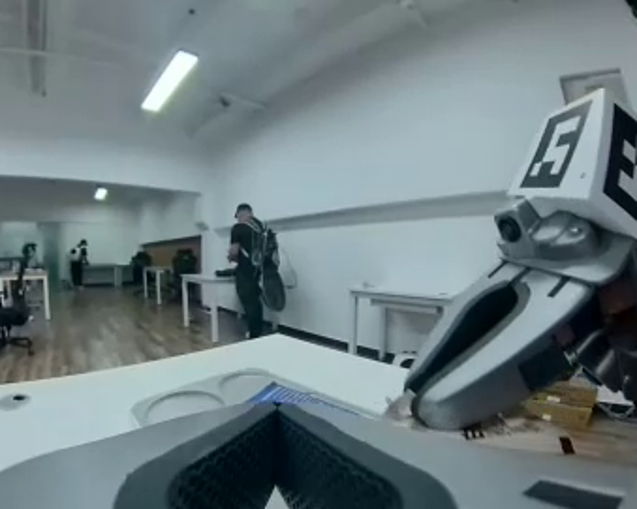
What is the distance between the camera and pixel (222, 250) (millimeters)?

Its depth is about 4309 millimeters.

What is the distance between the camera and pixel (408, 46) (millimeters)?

Its depth is about 2237 millimeters.

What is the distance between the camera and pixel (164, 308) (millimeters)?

Its depth is about 4490 millimeters.

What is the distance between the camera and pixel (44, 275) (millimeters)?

Its depth is about 3111 millimeters.

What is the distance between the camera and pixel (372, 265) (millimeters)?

Its depth is about 2743 millimeters.

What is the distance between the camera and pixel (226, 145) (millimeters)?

Its depth is about 4173 millimeters.

